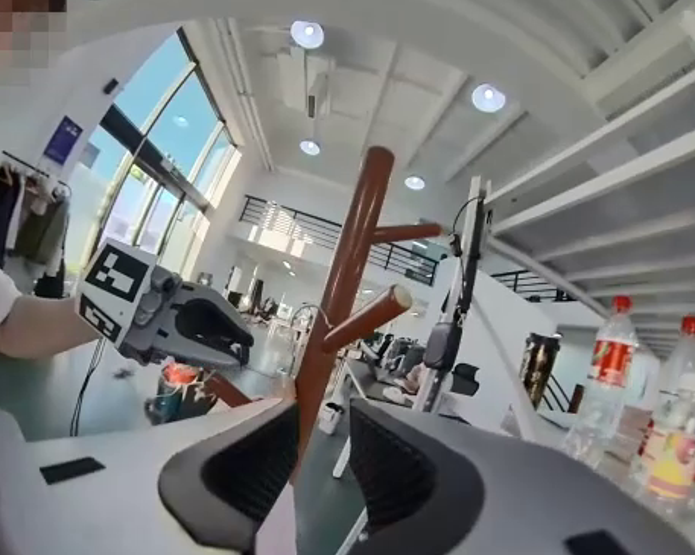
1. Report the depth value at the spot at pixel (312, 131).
Looks like 15.6 ft.
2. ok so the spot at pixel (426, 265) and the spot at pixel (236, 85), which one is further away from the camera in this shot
The spot at pixel (426, 265), I'd say.
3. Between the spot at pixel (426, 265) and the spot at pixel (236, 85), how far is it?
About 20.0 ft apart.
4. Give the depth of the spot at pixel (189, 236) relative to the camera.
Around 14.2 ft.
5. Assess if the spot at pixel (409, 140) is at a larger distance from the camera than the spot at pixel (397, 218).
No.
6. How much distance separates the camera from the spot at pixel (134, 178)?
8.7 ft or so.
